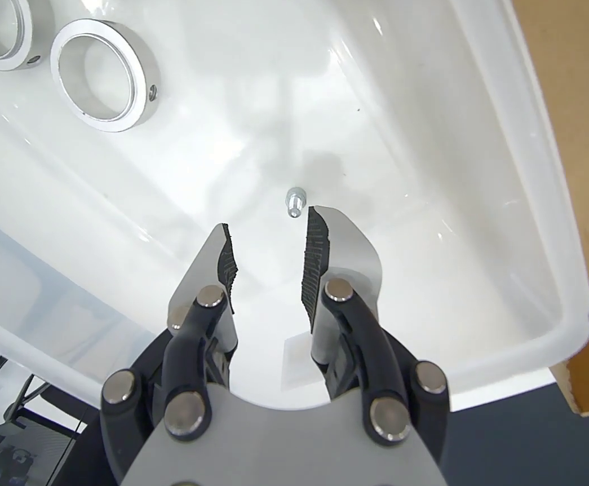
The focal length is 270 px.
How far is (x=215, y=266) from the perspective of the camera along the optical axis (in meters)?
0.101

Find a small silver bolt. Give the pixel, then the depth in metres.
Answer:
[294, 202], 0.158 metres

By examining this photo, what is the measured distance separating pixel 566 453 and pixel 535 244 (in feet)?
1.602

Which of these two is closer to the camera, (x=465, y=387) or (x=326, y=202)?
(x=465, y=387)

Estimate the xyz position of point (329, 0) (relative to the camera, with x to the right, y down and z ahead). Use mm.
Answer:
(14, -101, 105)

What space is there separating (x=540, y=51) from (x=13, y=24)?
9.86 inches

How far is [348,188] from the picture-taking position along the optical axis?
0.520ft

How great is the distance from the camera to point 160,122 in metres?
0.142

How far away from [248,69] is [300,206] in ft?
0.246

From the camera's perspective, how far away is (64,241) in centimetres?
19.9

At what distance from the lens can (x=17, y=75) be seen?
0.130m

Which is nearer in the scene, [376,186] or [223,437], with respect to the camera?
[223,437]

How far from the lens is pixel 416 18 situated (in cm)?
10.7

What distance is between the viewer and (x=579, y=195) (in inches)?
5.86

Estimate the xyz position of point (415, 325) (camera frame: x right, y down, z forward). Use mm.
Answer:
(100, 70, 231)

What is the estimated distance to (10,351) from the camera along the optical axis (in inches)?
4.40

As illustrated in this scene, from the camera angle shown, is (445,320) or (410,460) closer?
(410,460)
